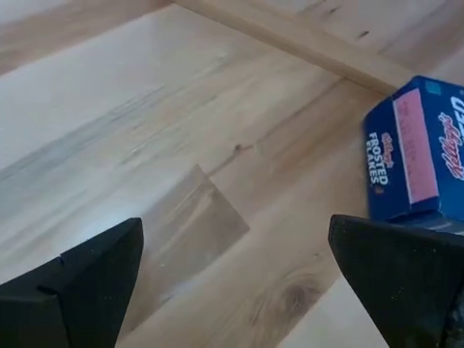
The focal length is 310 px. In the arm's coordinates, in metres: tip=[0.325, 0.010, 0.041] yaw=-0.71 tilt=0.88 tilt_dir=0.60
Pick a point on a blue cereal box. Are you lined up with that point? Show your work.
Blue cereal box: pixel (439, 129)
Spot straight below the gripper: (206, 256)
Gap right in the image ≈ 0.093 m
Gap up in the image ≈ 0.050 m
Image right, in the arm's axes = (cos(yaw), sin(yaw)) = (cos(-0.71), sin(-0.71)) = (0.758, -0.652)
Image up, in the arm's axes = (-sin(yaw), cos(yaw)) = (0.652, 0.758)
Move = gap right · image right + gap up · image up = 0.093 · (0.758, -0.652) + 0.050 · (0.652, 0.758) = (0.103, -0.023) m
Target = tip + move = (0.325, 0.010) + (0.103, -0.023) = (0.428, -0.013) m
Length of the move = √(0.103² + (-0.023)²) = 0.106 m
Lined up (within 0.02 m)? 0.106 ≥ 0.02, so no
